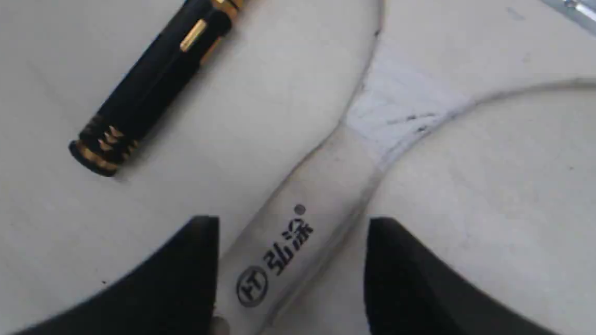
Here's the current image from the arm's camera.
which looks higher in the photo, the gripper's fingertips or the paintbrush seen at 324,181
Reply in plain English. The paintbrush seen at 324,181 is higher in the photo.
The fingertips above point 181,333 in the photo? yes
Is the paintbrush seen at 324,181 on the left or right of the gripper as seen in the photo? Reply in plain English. right
